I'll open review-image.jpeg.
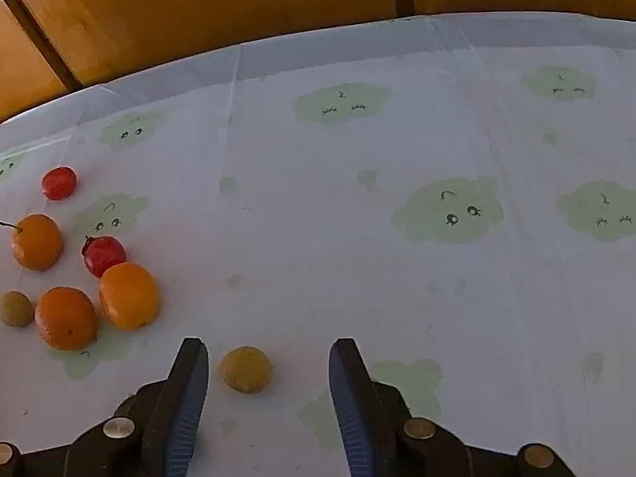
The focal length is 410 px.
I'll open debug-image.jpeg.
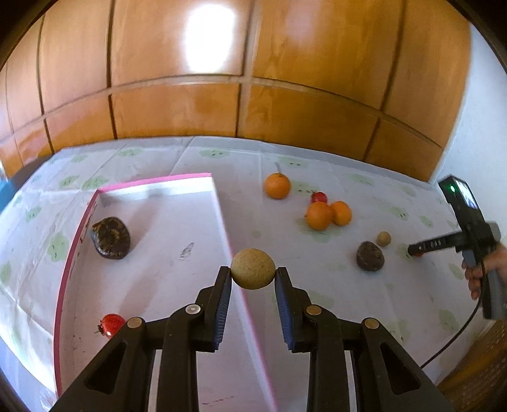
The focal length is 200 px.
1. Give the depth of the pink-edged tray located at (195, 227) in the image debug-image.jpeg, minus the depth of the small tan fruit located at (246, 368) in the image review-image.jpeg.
4.5 cm.
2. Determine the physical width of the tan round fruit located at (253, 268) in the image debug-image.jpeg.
About 2.7 cm.
